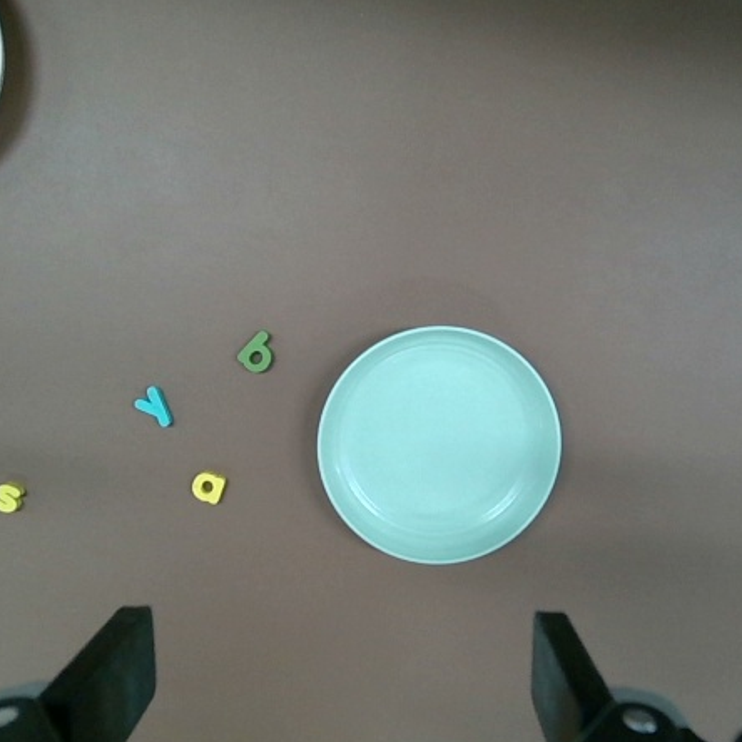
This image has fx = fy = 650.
Q1. Please estimate how far the blue plate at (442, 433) lies ahead of the gripper tips along its pointing axis. No need to be exact.
A1. 383 millimetres more.

Q2. Does reaching the blue plate mean moving the hand left or right?
A2. I'd say right.

